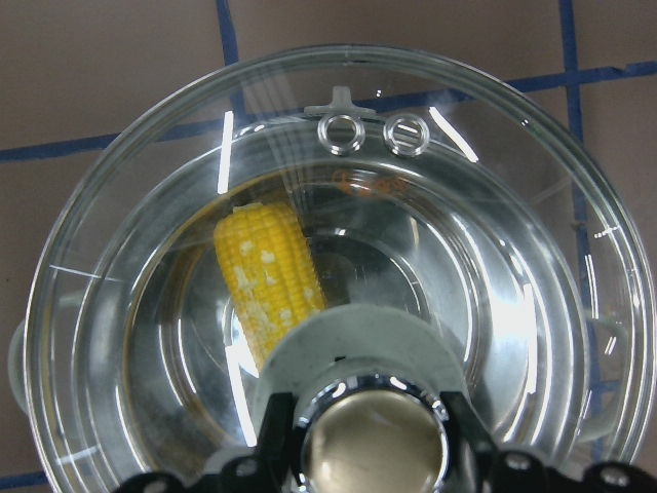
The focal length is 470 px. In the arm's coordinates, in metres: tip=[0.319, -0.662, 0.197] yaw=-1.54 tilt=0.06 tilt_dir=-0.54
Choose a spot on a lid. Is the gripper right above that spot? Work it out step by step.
Lid: pixel (438, 200)
Spot straight below the gripper: (366, 421)
Offset right in the image ≈ 0.041 m
Offset up in the image ≈ 0.078 m
Image right, in the arm's axes = (cos(yaw), sin(yaw)) = (cos(-1.54), sin(-1.54)) = (0.031, -1.000)
Image up, in the arm's axes = (-sin(yaw), cos(yaw)) = (1.000, 0.031)
Move = offset right · image right + offset up · image up = 0.041 · (0.031, -1.000) + 0.078 · (1.000, 0.031) = (0.079, -0.039) m
Target = tip + move = (0.319, -0.662) + (0.079, -0.039) = (0.398, -0.701) m
Distance to move = √(0.079² + (-0.039)²) = 0.088 m
Lined up (within 0.02 m)? 0.088 ≥ 0.02, so no
